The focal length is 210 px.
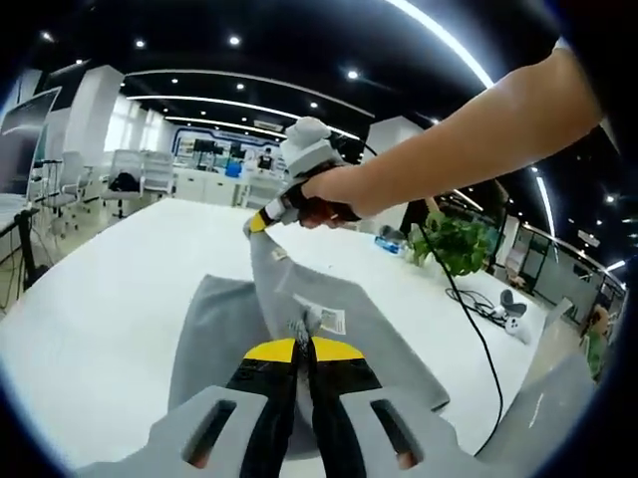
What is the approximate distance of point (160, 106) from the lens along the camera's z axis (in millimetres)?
4050

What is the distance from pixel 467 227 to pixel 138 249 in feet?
3.583

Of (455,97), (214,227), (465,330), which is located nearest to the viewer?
(465,330)

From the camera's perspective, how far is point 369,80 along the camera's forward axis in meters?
2.574

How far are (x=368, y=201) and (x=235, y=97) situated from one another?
560.6cm

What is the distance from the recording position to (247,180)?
2.725m

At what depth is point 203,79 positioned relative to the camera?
313.6 cm

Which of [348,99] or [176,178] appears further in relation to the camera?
[348,99]

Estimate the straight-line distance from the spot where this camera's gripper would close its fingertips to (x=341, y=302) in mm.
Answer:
326

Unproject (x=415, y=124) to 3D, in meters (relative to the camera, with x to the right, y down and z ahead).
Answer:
(2.014, -2.346, 3.369)

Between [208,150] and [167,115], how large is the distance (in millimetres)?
2085

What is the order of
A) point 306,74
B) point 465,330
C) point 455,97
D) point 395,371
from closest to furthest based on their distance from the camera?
point 395,371
point 465,330
point 455,97
point 306,74

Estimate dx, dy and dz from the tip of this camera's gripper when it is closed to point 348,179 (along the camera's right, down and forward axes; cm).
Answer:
(4.0, -11.9, 9.7)

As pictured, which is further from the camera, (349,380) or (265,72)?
(265,72)

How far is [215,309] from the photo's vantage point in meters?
0.299

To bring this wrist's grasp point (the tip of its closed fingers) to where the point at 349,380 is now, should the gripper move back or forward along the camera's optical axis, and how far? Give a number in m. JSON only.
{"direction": "back", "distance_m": 0.055}

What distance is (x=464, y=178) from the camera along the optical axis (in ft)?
0.512

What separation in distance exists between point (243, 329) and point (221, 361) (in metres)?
0.073

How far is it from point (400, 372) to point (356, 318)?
0.149 meters

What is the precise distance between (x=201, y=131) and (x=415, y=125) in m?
5.821

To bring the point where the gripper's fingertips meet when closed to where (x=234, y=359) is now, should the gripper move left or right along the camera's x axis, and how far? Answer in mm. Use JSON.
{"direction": "left", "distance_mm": 95}

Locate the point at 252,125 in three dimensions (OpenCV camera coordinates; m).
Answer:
(-1.803, -3.452, 5.366)

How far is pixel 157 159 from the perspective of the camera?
206.7 centimetres

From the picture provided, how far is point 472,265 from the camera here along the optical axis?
0.652m

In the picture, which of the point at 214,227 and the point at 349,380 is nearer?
the point at 349,380

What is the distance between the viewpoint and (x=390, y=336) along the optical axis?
35.2cm

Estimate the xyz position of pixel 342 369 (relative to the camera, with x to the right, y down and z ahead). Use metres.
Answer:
(0.012, 0.054, 0.077)
